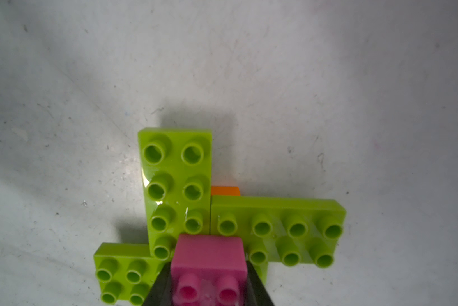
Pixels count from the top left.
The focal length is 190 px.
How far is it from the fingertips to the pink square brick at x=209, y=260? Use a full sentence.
The distance from the fingertips to the pink square brick at x=209, y=260 is 0.9 inches.
